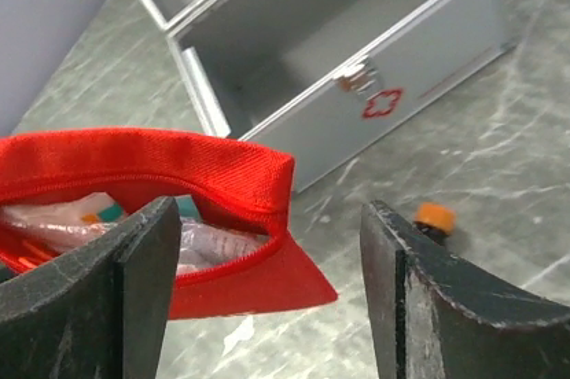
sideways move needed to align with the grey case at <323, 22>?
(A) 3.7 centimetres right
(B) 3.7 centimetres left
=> (A)
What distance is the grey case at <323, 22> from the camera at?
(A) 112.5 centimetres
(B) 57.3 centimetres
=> (B)
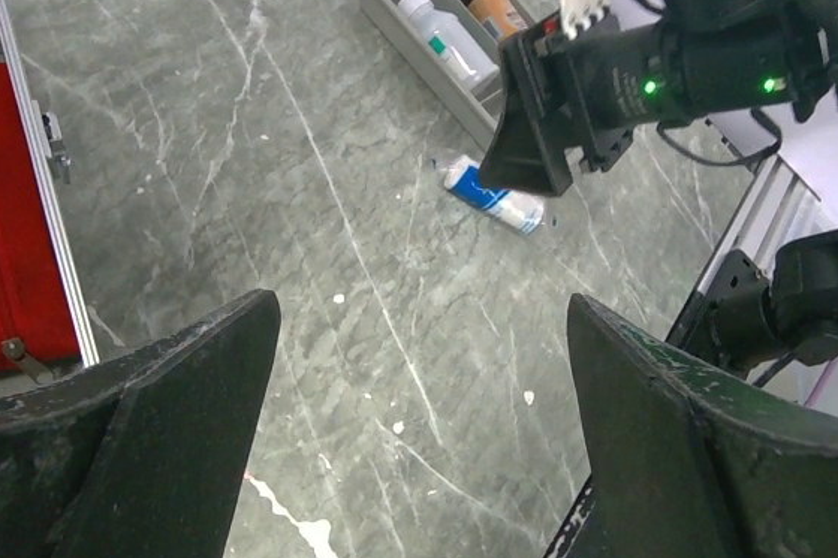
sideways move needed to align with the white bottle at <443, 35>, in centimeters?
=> 0.7 centimetres left
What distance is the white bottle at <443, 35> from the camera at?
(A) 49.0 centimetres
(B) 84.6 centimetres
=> (A)
